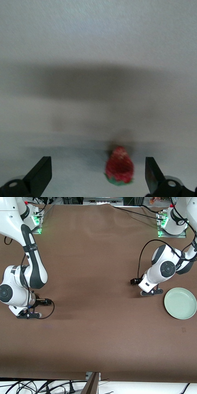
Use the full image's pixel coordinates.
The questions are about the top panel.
- side offset the red strawberry located at (120, 166): 0.021 m right
- the red strawberry located at (120, 166) up/down from approach axis (gripper frame): 0.001 m down
